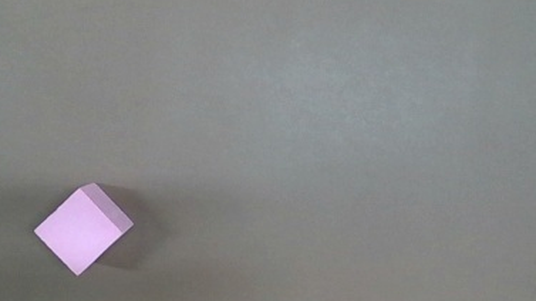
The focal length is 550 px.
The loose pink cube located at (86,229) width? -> 7.6 cm
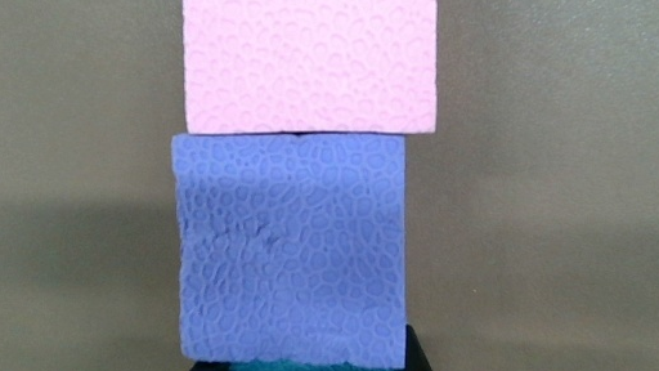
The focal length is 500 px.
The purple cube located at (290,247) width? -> 5.7 cm
